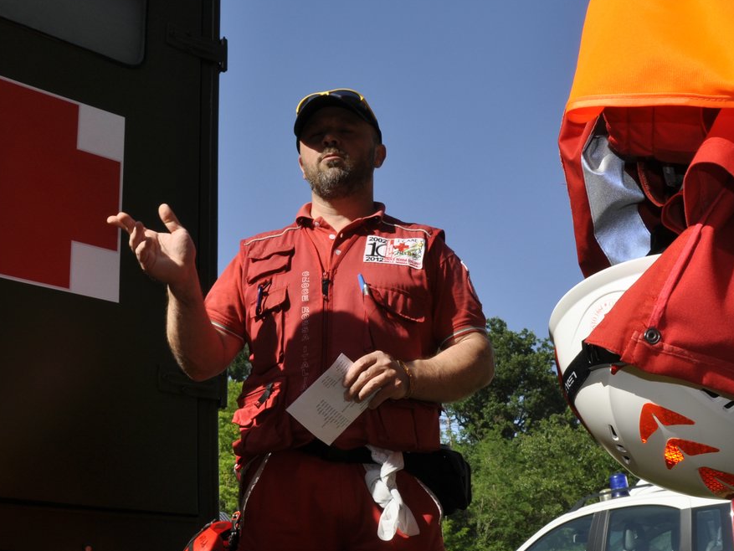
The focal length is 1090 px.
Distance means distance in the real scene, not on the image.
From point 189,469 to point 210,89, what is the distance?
1.22m

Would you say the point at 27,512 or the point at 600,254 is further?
the point at 27,512

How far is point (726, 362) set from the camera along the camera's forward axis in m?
1.18

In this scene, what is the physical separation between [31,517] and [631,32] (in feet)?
7.06

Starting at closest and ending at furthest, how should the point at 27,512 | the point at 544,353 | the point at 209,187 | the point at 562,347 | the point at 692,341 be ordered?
1. the point at 692,341
2. the point at 562,347
3. the point at 27,512
4. the point at 209,187
5. the point at 544,353

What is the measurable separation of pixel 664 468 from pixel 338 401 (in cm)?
130

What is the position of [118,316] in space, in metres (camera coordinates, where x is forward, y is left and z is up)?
(3.12, 0.71, -0.12)

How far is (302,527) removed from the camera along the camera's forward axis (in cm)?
255

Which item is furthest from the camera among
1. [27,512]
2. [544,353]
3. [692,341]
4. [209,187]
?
[544,353]

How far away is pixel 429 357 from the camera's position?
114 inches

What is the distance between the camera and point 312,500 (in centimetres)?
257

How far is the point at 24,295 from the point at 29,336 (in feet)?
0.36

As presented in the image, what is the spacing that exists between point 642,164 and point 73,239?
205 cm

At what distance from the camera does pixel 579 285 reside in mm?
1388

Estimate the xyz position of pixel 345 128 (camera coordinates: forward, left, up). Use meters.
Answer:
(3.06, 0.06, 0.41)

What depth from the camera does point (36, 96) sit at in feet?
10.0

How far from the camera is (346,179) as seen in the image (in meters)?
3.03

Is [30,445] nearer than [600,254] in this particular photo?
No

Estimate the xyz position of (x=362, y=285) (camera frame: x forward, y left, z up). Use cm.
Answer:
(284, 1, -3)

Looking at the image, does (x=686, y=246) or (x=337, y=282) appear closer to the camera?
(x=686, y=246)

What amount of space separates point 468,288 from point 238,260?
65 cm

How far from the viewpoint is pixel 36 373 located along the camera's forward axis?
2.89m

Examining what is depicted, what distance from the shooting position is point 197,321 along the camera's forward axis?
2.72 m
